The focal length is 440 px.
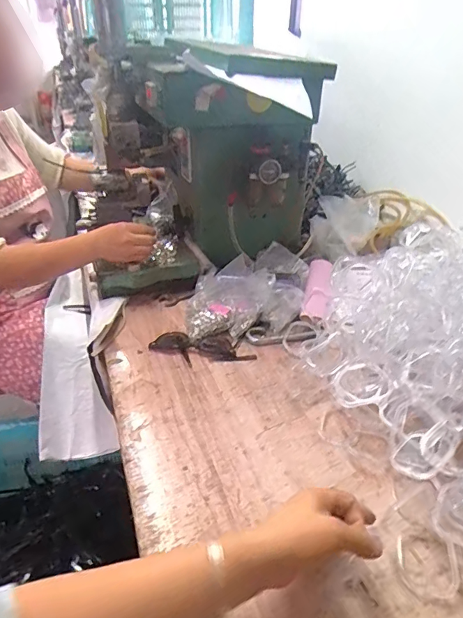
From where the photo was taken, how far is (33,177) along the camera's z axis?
1.251 m

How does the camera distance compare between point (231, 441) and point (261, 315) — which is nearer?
point (231, 441)

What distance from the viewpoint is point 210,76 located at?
785 mm

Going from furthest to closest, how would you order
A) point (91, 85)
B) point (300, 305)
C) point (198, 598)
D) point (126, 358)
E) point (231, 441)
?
point (91, 85), point (300, 305), point (126, 358), point (231, 441), point (198, 598)

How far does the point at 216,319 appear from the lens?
880 millimetres

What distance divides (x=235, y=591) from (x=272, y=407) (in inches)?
13.52

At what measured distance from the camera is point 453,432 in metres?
0.540

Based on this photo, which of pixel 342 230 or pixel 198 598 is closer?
pixel 198 598

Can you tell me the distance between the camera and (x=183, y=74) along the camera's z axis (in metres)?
0.806

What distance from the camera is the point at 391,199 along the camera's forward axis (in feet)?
4.327

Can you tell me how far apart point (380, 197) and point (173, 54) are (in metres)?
0.718

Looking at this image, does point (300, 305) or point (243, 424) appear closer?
point (243, 424)

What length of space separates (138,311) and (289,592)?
66.3cm

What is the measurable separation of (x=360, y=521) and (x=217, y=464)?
21.1 centimetres

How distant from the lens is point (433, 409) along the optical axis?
55.9 cm

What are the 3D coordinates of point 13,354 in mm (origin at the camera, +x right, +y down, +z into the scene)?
(-560, 117, 1139)

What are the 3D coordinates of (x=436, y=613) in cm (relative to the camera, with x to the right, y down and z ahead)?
(20.8, 30.9, 45.0)

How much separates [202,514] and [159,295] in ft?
1.838

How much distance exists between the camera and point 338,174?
1625 millimetres

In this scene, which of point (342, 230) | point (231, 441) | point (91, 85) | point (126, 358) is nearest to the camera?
point (231, 441)

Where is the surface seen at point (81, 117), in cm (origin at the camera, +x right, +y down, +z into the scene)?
(-79.5, -101.7, 235.5)

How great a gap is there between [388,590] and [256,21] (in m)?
1.974

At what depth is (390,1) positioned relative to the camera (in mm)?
2016
